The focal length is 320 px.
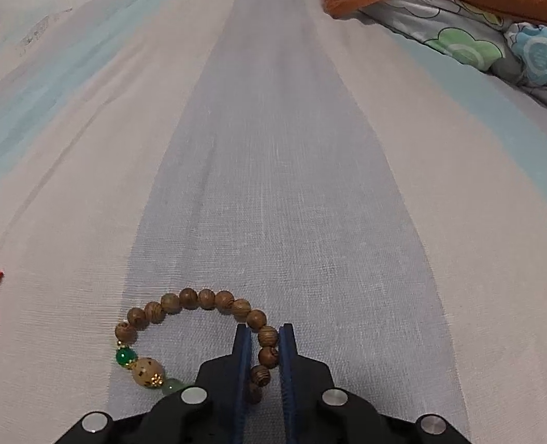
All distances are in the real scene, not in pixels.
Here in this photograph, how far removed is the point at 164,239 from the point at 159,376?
7.0 centimetres

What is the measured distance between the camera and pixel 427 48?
469 mm

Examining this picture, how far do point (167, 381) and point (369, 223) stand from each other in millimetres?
125

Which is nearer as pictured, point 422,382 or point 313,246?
point 422,382

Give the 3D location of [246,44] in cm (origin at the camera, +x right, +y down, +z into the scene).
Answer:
(-3.4, -23.8, 37.8)

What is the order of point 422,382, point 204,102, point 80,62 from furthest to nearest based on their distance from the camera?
point 80,62
point 204,102
point 422,382

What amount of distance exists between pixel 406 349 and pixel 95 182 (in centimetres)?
20.0

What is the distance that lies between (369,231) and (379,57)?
33.6 cm

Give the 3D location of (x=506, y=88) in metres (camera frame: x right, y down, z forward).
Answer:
(0.396, -0.243, 0.405)

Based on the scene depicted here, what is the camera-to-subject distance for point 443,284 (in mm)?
142

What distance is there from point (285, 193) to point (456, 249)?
0.336 feet

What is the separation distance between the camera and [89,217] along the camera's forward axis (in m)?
0.161

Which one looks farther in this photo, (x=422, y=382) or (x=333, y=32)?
(x=333, y=32)

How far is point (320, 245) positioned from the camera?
15.5 cm

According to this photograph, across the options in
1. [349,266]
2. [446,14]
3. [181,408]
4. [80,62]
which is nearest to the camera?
[181,408]

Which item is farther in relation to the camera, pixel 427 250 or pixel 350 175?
pixel 350 175

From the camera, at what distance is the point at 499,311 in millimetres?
132

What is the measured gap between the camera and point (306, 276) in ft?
0.467

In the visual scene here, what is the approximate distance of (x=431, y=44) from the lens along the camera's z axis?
47.6 cm

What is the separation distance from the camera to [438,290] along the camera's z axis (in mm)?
140

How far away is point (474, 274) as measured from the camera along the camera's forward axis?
0.147 metres

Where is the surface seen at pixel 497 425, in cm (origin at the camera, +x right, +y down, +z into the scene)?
(10.2, 8.7, 9.4)

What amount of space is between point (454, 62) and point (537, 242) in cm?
42.0
